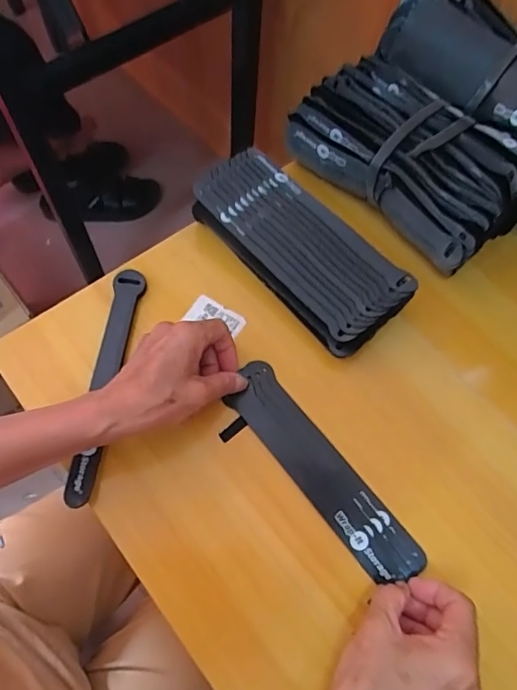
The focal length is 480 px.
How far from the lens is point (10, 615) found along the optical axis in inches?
15.27

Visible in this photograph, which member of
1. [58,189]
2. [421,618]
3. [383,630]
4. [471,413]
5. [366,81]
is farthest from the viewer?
[58,189]

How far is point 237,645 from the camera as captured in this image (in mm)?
334

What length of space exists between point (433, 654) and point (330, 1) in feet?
2.569

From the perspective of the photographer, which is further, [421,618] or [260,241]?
[260,241]

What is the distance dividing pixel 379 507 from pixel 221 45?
3.412ft

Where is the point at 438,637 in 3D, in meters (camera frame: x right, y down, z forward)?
(0.105, 0.171, 0.282)

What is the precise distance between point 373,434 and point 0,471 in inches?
10.68

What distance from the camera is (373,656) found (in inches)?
11.11

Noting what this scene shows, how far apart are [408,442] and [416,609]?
121 millimetres

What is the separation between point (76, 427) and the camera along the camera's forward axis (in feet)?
1.008

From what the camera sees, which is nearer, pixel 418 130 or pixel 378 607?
pixel 378 607

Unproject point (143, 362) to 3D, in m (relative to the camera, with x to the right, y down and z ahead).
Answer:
(-0.081, 0.012, 0.340)

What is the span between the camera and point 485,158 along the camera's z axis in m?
0.413

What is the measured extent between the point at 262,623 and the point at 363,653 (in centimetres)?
8.3

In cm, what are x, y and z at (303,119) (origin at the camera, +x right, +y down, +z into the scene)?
(4.1, -20.5, 44.0)

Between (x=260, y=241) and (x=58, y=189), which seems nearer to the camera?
(x=260, y=241)

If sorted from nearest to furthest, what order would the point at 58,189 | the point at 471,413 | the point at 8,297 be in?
the point at 471,413, the point at 8,297, the point at 58,189

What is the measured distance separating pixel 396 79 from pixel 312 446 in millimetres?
353

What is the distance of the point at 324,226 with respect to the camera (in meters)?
0.427

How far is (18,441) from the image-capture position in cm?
30.1

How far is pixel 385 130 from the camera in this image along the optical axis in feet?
1.430

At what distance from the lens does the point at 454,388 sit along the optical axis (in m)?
0.415
